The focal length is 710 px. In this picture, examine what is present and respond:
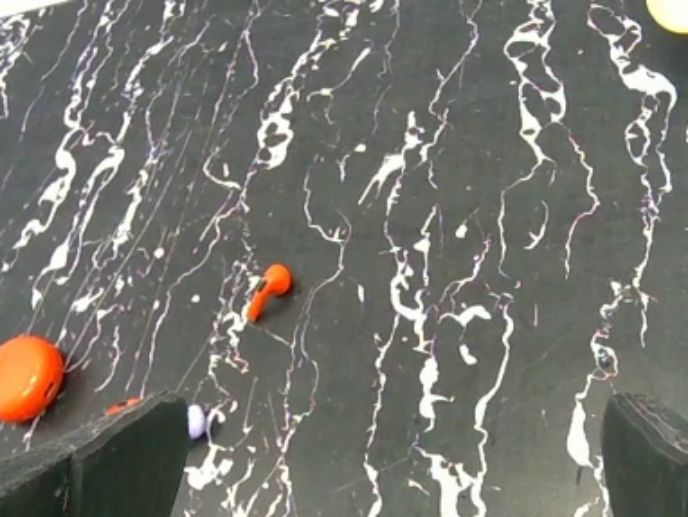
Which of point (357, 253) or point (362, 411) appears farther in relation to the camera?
point (357, 253)

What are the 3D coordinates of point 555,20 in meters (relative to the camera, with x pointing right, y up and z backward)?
(0.120, 0.134, -0.401)

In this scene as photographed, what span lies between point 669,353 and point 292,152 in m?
0.249

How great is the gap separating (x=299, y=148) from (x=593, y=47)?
0.577ft

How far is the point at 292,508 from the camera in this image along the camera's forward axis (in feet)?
1.041

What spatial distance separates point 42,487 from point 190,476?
26.9 centimetres

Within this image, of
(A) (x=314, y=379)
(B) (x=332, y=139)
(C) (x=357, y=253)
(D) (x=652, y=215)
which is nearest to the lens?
(D) (x=652, y=215)

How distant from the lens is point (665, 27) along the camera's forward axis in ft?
1.199

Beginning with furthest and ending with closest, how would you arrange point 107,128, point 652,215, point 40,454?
1. point 107,128
2. point 652,215
3. point 40,454

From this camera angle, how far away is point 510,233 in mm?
342

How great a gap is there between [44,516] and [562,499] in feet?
0.733

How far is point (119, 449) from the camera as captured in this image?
0.386 ft

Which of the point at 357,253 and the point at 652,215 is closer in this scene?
the point at 652,215

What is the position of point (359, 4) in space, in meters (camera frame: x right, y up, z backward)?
(0.012, 0.165, -0.480)

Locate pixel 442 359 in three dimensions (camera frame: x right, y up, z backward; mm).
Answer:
(46, -47, -323)

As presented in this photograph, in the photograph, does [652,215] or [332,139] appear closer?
[652,215]

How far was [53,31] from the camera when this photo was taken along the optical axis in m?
0.629

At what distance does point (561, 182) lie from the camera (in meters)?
0.345

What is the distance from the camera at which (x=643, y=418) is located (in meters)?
0.116

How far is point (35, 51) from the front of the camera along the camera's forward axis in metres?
0.624

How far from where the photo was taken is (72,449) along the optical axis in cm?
10.9

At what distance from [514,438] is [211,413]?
0.157 meters

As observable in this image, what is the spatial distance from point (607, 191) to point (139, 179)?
29.9cm
